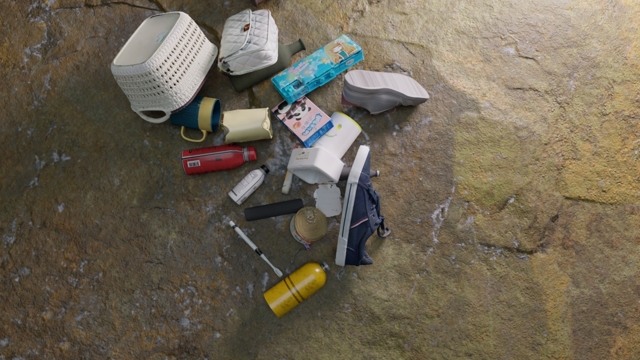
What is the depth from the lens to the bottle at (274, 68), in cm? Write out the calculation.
Opposite edges: (233, 87), (303, 42)
Real size parallel to the image plane: about 20.9 cm
Apparent size = sqrt((303 - 233)^2 + (87 - 42)^2) = 83 px
Focal length: about 460 px
Distance from the camera = focal length * real size / apparent size = 460 * 20.9 / 83 = 115.8 cm
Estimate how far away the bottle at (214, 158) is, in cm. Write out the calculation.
Opposite edges: (182, 163), (256, 153)
Real size parallel to the image plane: about 18.4 cm
Apparent size = sqrt((256 - 182)^2 + (163 - 153)^2) = 75 px
Distance from the camera = focal length * real size / apparent size = 460 * 18.4 / 75 = 112.9 cm
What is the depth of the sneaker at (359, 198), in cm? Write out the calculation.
Opposite edges: (367, 146), (350, 265)
Real size parallel to the image plane: about 28.6 cm
Apparent size = sqrt((367 - 350)^2 + (265 - 146)^2) = 120 px
Distance from the camera = focal length * real size / apparent size = 460 * 28.6 / 120 = 109.6 cm
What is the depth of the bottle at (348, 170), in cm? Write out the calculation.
Opposite edges: (340, 173), (380, 173)
Real size parallel to the image plane: about 9.9 cm
Apparent size = 380 - 340 = 40 px
Distance from the camera = focal length * real size / apparent size = 460 * 9.9 / 40 = 113.8 cm
